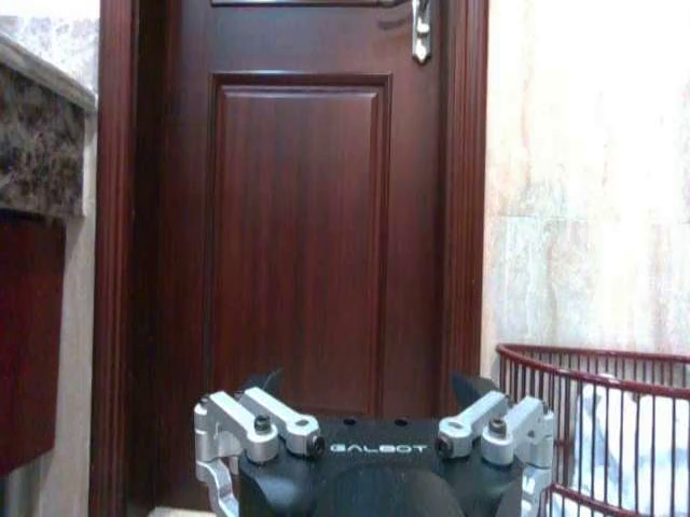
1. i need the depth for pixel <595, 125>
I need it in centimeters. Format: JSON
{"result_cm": 69.2}
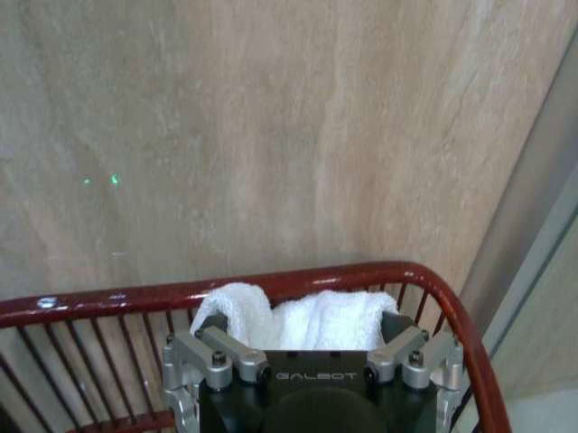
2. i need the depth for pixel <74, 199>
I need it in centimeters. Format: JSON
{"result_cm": 21.4}
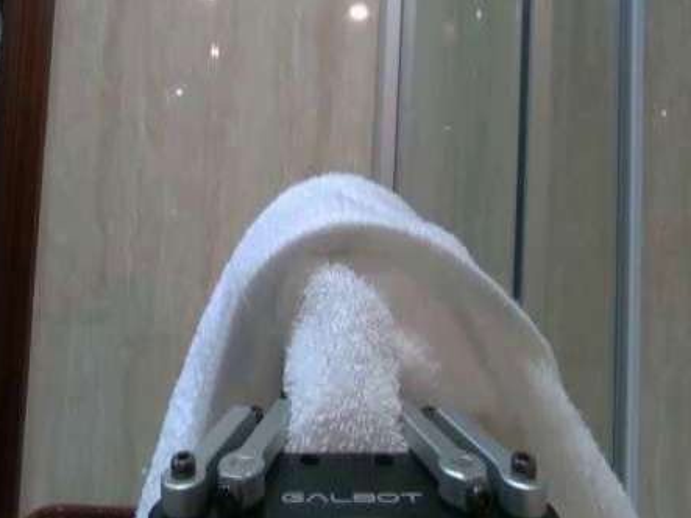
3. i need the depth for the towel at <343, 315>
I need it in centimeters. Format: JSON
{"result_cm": 17.6}
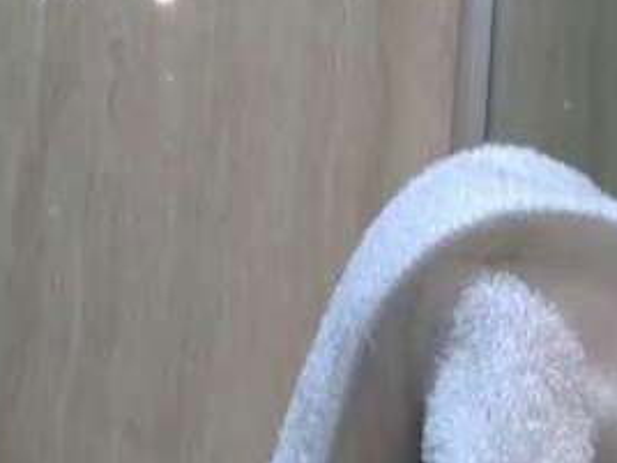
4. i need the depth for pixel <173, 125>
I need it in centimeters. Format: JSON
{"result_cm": 77.9}
